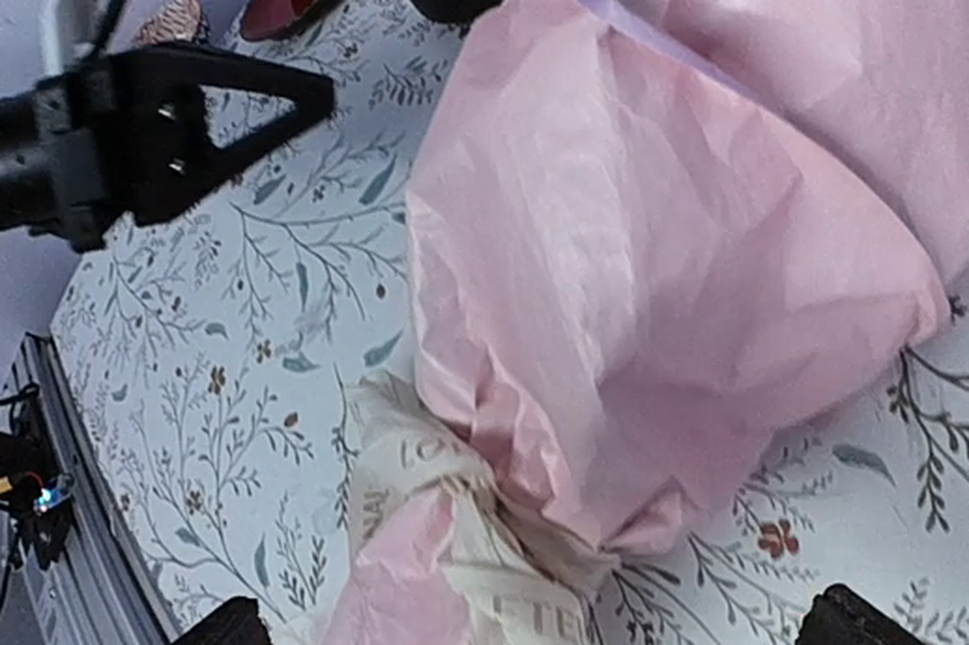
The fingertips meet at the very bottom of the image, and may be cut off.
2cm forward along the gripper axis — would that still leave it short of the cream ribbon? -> yes
